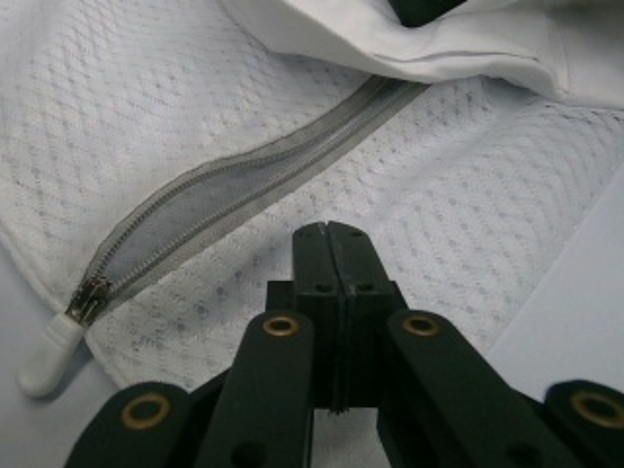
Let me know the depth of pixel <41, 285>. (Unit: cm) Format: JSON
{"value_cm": 11}

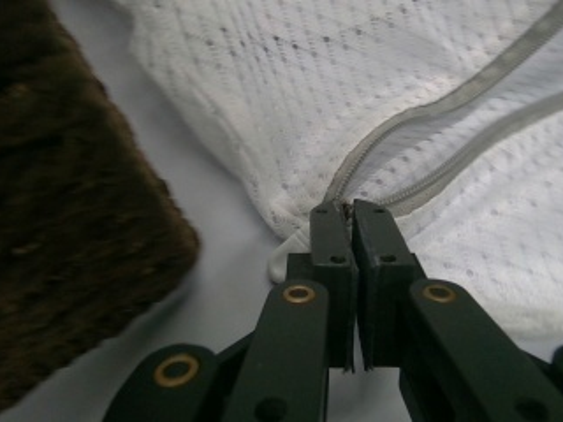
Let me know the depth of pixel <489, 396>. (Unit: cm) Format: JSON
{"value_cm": 5}

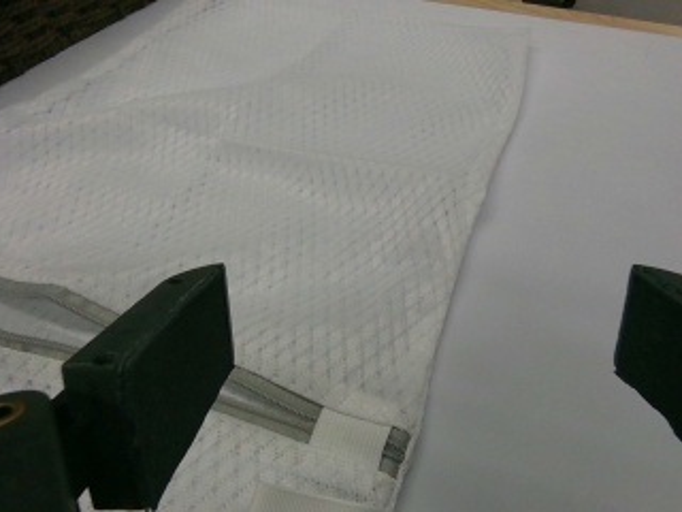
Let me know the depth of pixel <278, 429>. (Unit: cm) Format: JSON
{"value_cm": 16}

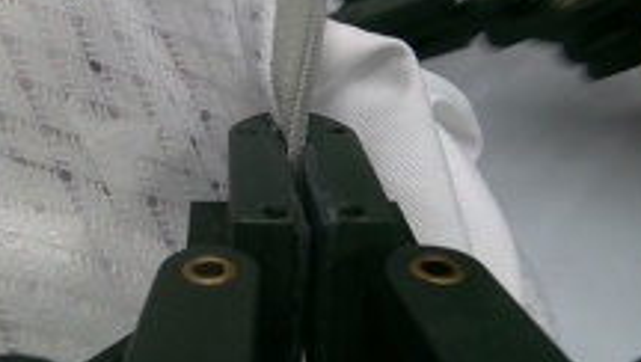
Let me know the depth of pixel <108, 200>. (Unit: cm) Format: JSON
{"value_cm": 14}

